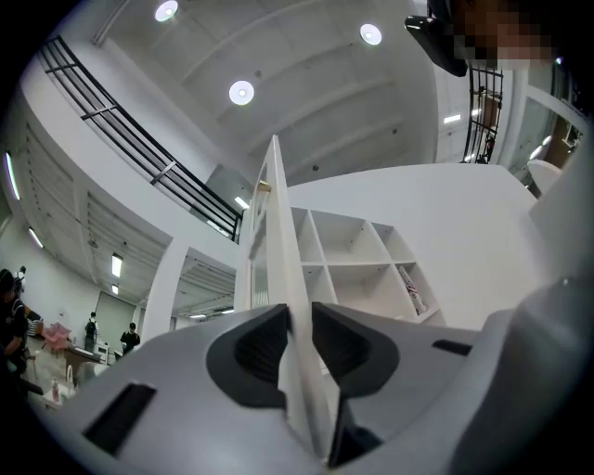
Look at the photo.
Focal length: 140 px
the spot at pixel (414, 226) depth from viewpoint - 3 ft
depth reading for the spot at pixel (363, 143) - 13 ft
depth to the spot at pixel (300, 131) - 12 ft
the spot at pixel (365, 139) distance from viewpoint - 13 ft
closer: the spot at pixel (318, 121) or the spot at pixel (171, 188) - The spot at pixel (171, 188)
